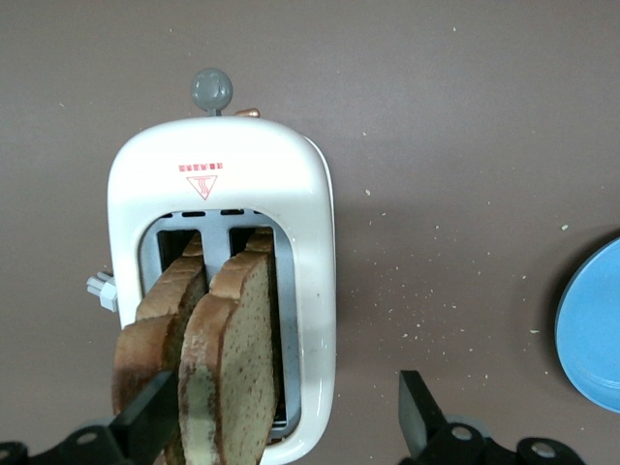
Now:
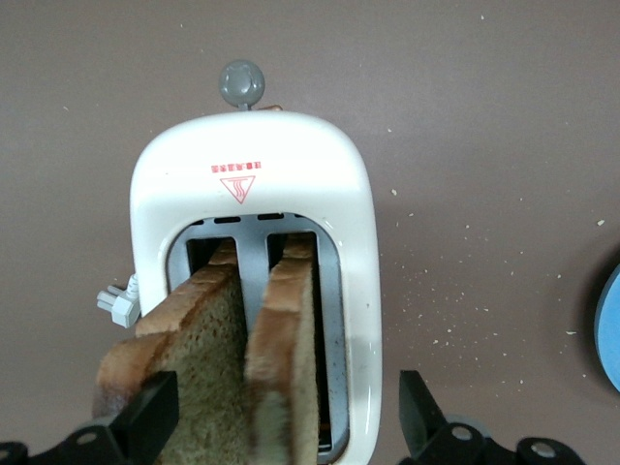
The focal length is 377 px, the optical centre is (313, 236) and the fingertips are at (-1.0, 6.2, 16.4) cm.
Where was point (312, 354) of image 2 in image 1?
[262, 338]
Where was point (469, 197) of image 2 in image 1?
[439, 199]
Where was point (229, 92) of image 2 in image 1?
[199, 98]
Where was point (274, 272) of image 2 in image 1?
[226, 263]
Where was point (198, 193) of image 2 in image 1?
[166, 189]
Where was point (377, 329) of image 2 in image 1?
[329, 317]
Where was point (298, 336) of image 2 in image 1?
[236, 320]
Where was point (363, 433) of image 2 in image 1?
[315, 413]
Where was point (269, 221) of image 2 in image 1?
[231, 216]
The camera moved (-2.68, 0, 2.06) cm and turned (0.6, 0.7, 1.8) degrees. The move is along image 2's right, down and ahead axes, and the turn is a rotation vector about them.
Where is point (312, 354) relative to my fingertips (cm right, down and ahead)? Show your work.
In image 1: (262, 338)
Lens distortion: small
Without the rotation = (262, 338) rotated by (-0.6, -0.7, -1.8) degrees = (260, 344)
Disparity in x = 260 - 312 = -52 px
Pixels from centre = 260 - 313 = -53 px
Depth = (focal length · move right - pixels from centre · move ahead) / disparity = (377 · (-2.68) - (-53) · 2.06) / (-52) = (-1010.36 - (-109.18)) / (-52) = -901.18 / (-52) = 17.3 cm
Right of the camera = (x - centre x) · depth / focal length = (312 - 313) · 17.3 / 377 = 0.0 cm
Down from the camera = (y - centre y) · depth / focal length = (354 - 236) · 17.3 / 377 = 5.4 cm
From the fingertips = (right, down, depth) - fingertips = (0.0, 5.4, 17.3) - (-1.0, 6.2, 16.4) = (1.0, -0.8, 0.9) cm
Would the fingertips close on that exact spot? maybe
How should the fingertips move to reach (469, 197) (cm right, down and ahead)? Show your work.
In image 1: (439, 199)
Lens distortion: small
Without the rotation = (439, 199) rotated by (-0.6, -0.7, -1.8) degrees = (433, 199)
Disparity in x = 433 - 469 = -36 px
Pixels from centre = 433 - 313 = 120 px
Depth = (focal length · move right - pixels from centre · move ahead) / disparity = (377 · (-2.68) - 120 · 2.06) / (-36) = (-1010.36 - 247.2) / (-36) = -1257.56 / (-36) = 34.9 cm
Right of the camera = (x - centre x) · depth / focal length = (469 - 313) · 34.9 / 377 = 14.4 cm
Down from the camera = (y - centre y) · depth / focal length = (197 - 236) · 34.9 / 377 = -3.6 cm
From the fingertips = (right, down, depth) - fingertips = (14.4, -3.6, 34.9) - (-1.0, 6.2, 16.4) = (15.4, -9.8, 18.5) cm
Would the fingertips close on that exact spot? no
